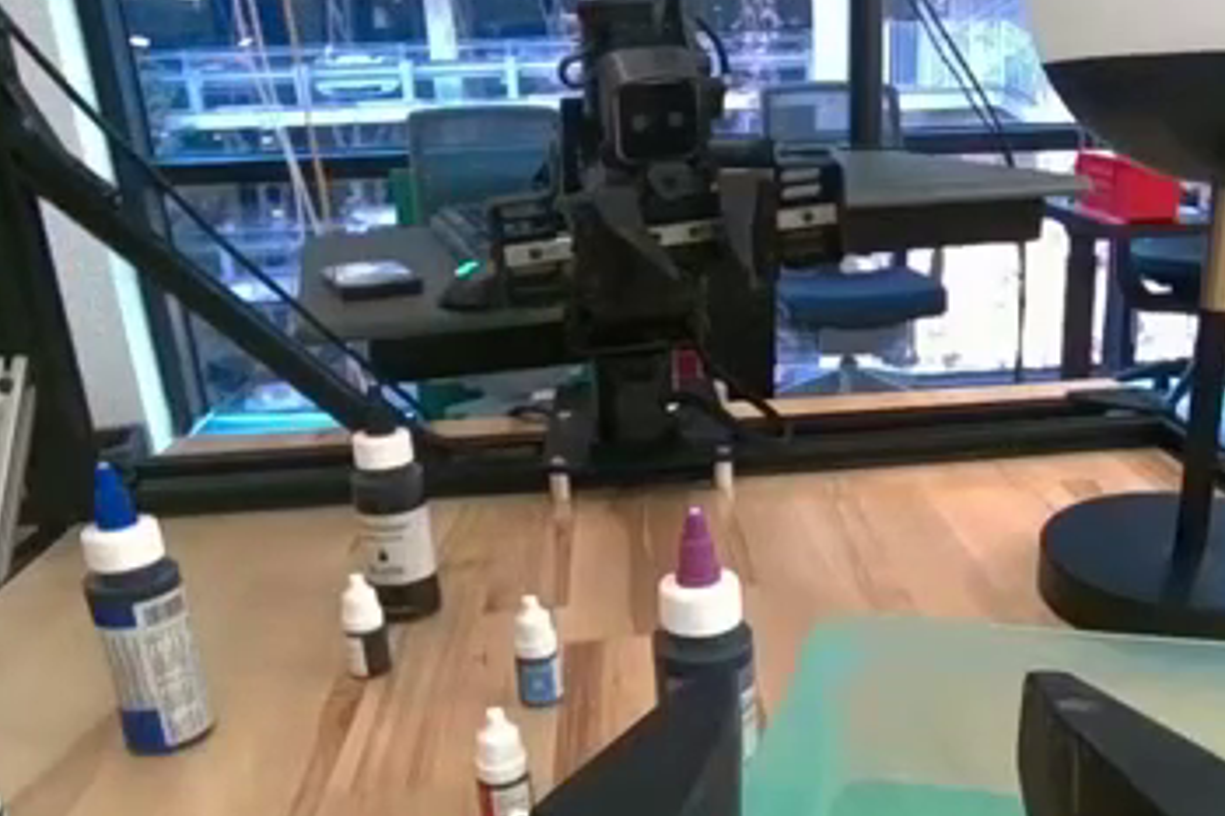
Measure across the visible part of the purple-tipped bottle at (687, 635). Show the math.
Real span ≈ 3.0 cm
Edges: (655, 640), (745, 628)
Apparent span = √((745 − 655)² + (640 − 628)²) = 91 px
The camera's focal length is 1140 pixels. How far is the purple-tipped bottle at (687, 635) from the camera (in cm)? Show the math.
Depth = focal length × real span / apparent span = 1140 × 3.0 / 91 = 37.6 cm
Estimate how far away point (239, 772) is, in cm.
45.6
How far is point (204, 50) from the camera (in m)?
3.216
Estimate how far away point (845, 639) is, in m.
0.419
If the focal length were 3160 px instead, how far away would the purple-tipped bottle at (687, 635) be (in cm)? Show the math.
Depth = focal length × real span / apparent span = 3160 × 3.0 / 91 = 104.2 cm
